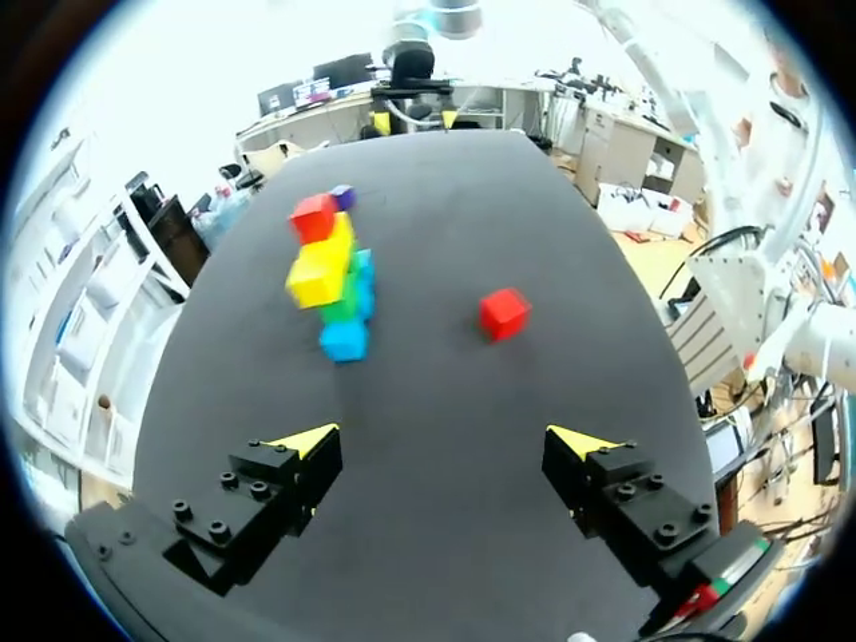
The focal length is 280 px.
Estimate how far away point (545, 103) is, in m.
1.89
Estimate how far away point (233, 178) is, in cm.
152.8
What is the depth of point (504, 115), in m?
2.13
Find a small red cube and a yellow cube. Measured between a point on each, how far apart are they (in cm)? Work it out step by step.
Small red cube: at (503, 313), depth: about 24.1 cm
Yellow cube: at (316, 274), depth: about 19.6 cm
Difference in the image plane: about 15.1 cm
Depth difference = 24.1 - 19.6 = 4.5 cm
Straight-line distance = sqrt(difference in the image plane^2 + depth difference^2) = sqrt(15.1^2 + 4.5^2) = 15.8 cm
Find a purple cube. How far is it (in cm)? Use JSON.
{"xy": [343, 193], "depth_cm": 38.9}
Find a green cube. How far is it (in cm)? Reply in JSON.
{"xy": [343, 310], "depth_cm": 22.8}
